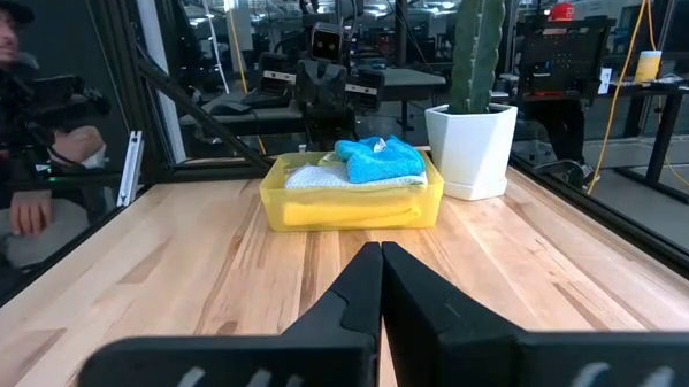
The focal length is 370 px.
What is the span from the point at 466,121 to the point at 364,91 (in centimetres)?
16.6

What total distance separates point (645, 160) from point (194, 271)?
411.3 centimetres

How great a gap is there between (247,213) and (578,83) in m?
2.473

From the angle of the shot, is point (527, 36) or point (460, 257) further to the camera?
point (527, 36)

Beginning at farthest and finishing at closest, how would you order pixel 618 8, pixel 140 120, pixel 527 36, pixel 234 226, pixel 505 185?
pixel 618 8, pixel 527 36, pixel 140 120, pixel 505 185, pixel 234 226

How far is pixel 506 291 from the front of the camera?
0.388 meters

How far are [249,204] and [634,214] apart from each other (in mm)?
2675

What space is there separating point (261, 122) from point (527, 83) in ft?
6.196

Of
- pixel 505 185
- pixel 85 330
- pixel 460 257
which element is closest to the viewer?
pixel 85 330

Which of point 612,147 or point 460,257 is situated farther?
point 612,147

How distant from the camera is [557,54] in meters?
2.231

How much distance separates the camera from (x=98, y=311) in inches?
14.48

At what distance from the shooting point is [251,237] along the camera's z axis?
0.511 metres

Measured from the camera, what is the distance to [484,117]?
1.840ft

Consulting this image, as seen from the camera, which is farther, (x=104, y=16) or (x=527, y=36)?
(x=527, y=36)

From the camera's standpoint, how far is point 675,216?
7.574ft

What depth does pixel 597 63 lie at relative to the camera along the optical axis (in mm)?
2246

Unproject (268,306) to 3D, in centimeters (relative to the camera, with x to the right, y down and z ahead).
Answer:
(-7.6, 11.3, 37.3)

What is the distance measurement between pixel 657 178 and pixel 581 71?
122.7 cm

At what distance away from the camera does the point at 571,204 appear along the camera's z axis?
0.584 metres

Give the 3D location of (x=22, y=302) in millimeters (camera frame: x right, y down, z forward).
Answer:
(-337, 114, 390)

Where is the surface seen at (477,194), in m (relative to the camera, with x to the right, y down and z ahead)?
(0.219, 0.002, 0.612)

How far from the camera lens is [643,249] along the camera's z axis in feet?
1.497
